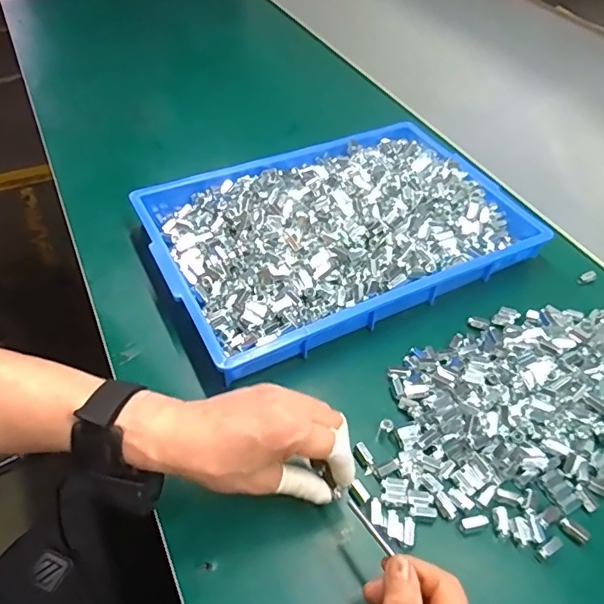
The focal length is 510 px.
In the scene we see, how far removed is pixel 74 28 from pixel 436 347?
107.5 cm

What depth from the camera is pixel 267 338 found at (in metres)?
0.486

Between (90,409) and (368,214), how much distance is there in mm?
355

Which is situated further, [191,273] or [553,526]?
[191,273]

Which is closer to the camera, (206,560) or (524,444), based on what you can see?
(206,560)

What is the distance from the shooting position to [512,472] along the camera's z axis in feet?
1.421

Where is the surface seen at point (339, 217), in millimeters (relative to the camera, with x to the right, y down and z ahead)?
(42, -95, 572)

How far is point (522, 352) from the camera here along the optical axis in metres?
0.500

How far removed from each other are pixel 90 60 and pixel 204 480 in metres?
1.053

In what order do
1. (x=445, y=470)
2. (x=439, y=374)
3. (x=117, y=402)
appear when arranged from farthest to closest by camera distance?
(x=439, y=374), (x=445, y=470), (x=117, y=402)

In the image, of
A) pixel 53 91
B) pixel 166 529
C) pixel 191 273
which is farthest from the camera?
pixel 53 91

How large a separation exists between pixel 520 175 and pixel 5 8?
1.100m

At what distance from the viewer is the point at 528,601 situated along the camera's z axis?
1.242 feet

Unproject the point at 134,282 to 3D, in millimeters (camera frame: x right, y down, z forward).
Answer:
(-188, -22, 572)

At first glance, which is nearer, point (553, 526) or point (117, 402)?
point (117, 402)

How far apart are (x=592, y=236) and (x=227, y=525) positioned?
0.546m

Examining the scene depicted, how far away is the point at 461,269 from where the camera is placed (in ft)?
1.807

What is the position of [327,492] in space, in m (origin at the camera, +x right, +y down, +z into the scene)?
(0.019, 0.144, 0.385)

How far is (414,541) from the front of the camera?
39.6 centimetres

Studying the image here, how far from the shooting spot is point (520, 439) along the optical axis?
447 millimetres

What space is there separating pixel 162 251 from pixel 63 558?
343mm

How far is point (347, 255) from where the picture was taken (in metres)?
0.545

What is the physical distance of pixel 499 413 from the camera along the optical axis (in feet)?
1.496
